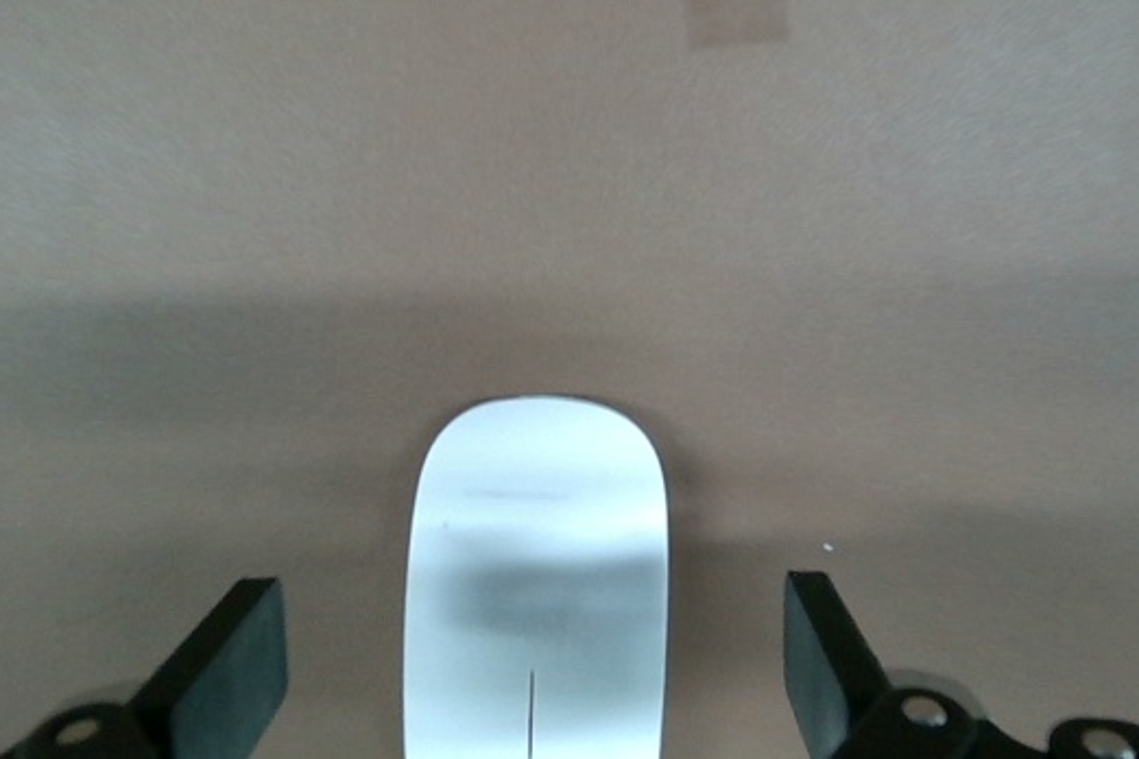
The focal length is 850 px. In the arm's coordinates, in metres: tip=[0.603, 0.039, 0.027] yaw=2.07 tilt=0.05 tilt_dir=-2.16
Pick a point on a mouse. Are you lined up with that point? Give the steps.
Mouse: pixel (537, 596)
Spot straight below the gripper: (547, 545)
Offset right in the picture ~ -0.002 m
Offset up in the picture ~ -0.012 m
Picture right, in the arm's axes = (cos(yaw), sin(yaw)) = (cos(2.07), sin(2.07)) = (-0.479, 0.878)
Picture up, in the arm's axes = (-sin(yaw), cos(yaw)) = (-0.878, -0.479)
Move = offset right * picture right + offset up * picture up = -0.002 * (-0.479, 0.878) + (-0.012) * (-0.878, -0.479) = (0.011, 0.004) m
New position = tip + move = (0.603, 0.039) + (0.011, 0.004) = (0.614, 0.043) m
Length of the move = sqrt(0.011**2 + 0.004**2) = 0.012 m
Lined up (within 0.02 m)? 0.012 < 0.02, so yes
